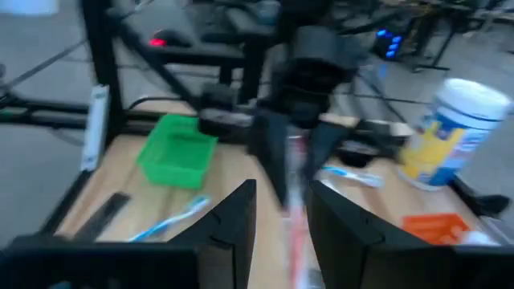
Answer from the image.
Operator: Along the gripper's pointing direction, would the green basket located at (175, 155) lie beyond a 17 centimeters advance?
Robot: yes
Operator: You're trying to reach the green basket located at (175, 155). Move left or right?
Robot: left
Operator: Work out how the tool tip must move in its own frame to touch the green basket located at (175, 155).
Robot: left 17.1 centimeters, then down 14.2 centimeters, then forward 37.4 centimeters
